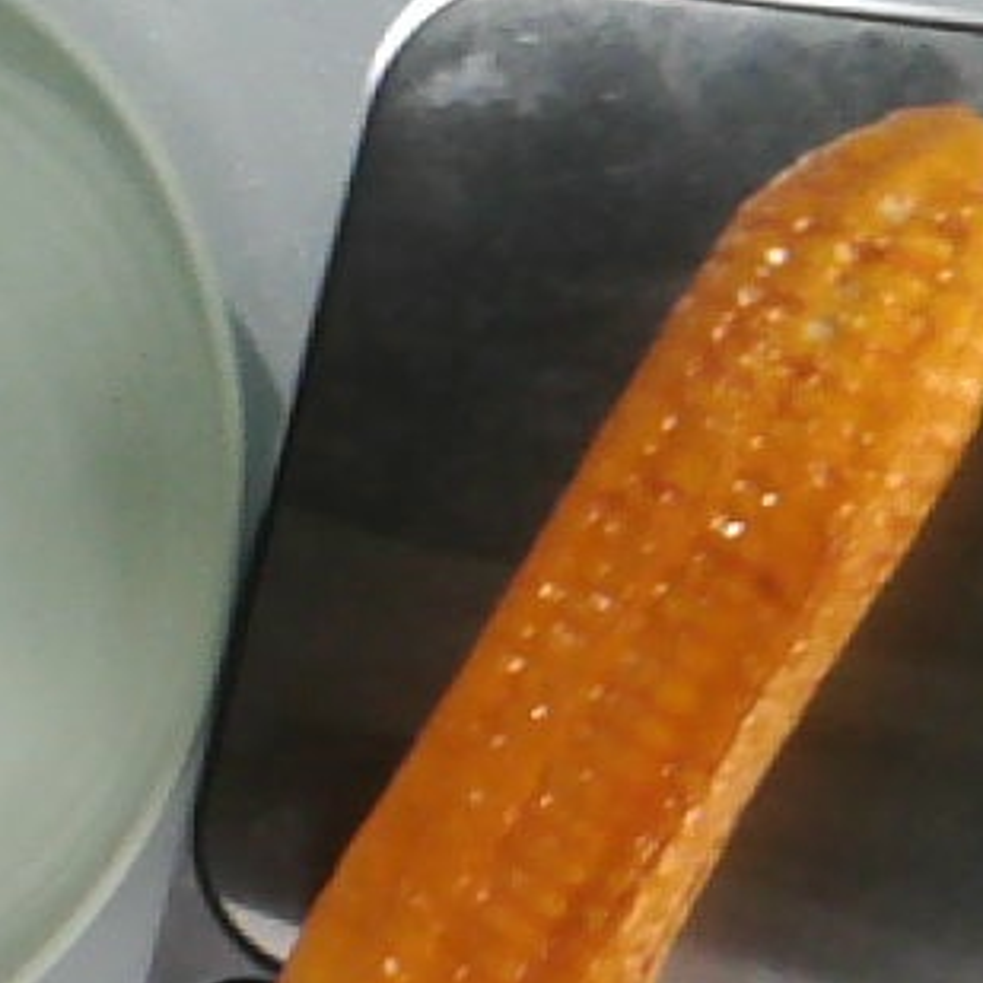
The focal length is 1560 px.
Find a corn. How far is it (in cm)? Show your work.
Location: (485, 940)
Endpoints: (524, 563), (797, 719)
Size in pixels = √((797 - 524)² + (719 - 563)²) = 314 px
Real size ≈ 3.5 cm
Depth = focal length · real size / size in pixels = 1560 · 3.5 / 314 = 17.4 cm
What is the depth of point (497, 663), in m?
0.179
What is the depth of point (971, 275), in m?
0.169
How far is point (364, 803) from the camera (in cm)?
22.1
